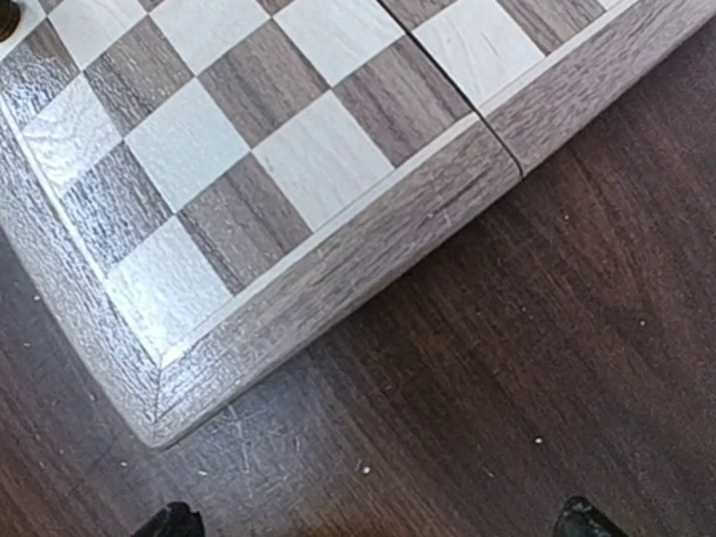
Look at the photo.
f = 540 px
Operator: camera to point (620, 328) longer than camera to point (592, 50)? (Y/N)
Robot: Y
Operator: What's the range from the camera to point (397, 446)? Use centimeters. Roughly is fine.
Robot: Around 18 centimeters
Operator: Find the depth of point (609, 445). Use centimeters. Roughly is fine.
Robot: Around 17 centimeters
Operator: how far is it point (397, 446) to point (553, 266)
Use centimeters. Roughly is fine.
Robot: Around 8 centimeters
